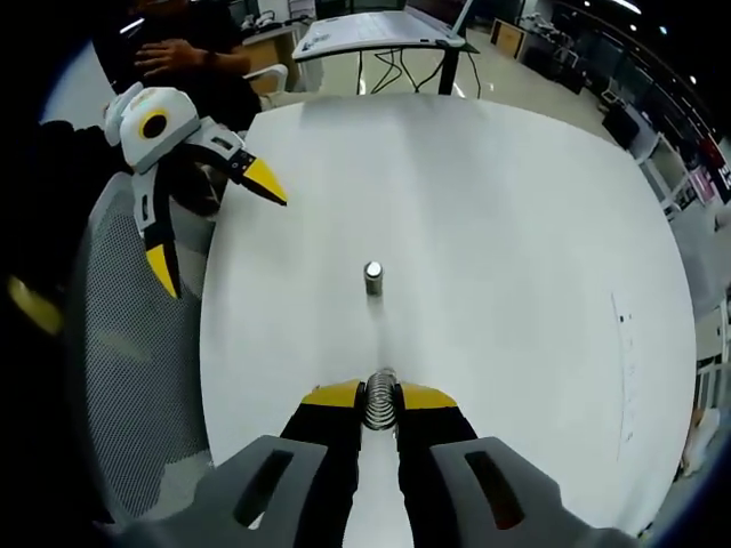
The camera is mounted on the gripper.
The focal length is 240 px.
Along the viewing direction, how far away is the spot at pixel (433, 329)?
23.0 cm from the camera.
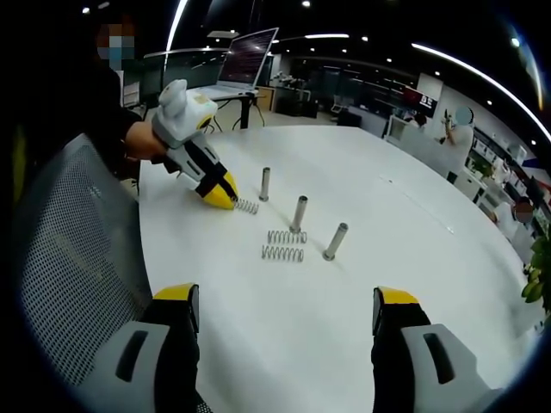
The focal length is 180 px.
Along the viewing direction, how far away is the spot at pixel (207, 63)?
362.1 cm from the camera.
